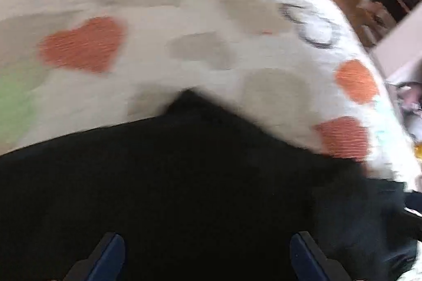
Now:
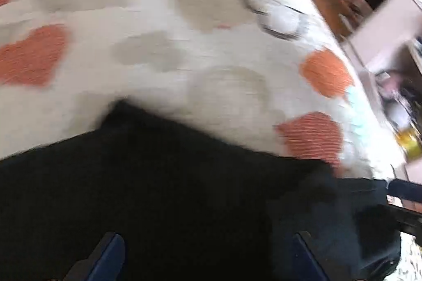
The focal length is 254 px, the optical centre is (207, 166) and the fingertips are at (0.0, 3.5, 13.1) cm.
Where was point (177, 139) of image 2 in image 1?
[235, 129]
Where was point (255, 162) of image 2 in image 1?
[298, 157]
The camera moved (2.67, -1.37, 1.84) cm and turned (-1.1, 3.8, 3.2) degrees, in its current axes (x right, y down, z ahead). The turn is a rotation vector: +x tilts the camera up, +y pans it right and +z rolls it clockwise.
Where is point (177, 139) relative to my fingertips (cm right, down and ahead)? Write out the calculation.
In image 1: (235, 129)
Lens distortion: small
Corrected for the turn = (235, 129) rotated by (1.1, -3.8, -3.2) degrees = (216, 123)
Disparity in x = 216 − 177 = 39 px
Pixels from centre = 216 − 207 = 9 px
Depth = (focal length × move right − pixels from centre × move ahead) ÷ disparity = (254 × 2.67 − 9 × 1.84) ÷ 39 = (678.18 − 16.56) ÷ 39 = 661.62 ÷ 39 = 17.0 cm
Right of the camera = (x − centre x) × depth ÷ focal length = (177 − 207) × 17.0 ÷ 254 = -2.0 cm
Down from the camera = (y − centre y) × depth ÷ focal length = (139 − 166) × 17.0 ÷ 254 = -1.8 cm
Offset = (right, down, depth) − fingertips = (-2.0, -1.8, 17.0) − (0.0, 3.5, 13.1) = (-2.0, -5.3, 3.9) cm
Between the fingers? no
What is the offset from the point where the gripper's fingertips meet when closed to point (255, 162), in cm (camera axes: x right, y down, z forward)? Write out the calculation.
In image 1: (298, 157)
Lens distortion: too large to triangulate
Estimated depth ≈ 18.5 cm
Right of the camera = (x − centre x) × depth ÷ focal length = (255 − 207) × 18.5 ÷ 254 = 3.5 cm
Down from the camera = (y − centre y) × depth ÷ focal length = (162 − 166) × 18.5 ÷ 254 = -0.3 cm
Offset = (right, down, depth) − fingertips = (3.5, -0.3, 18.5) − (0.0, 3.5, 13.1) = (3.5, -3.8, 5.4) cm
Between the fingers? no
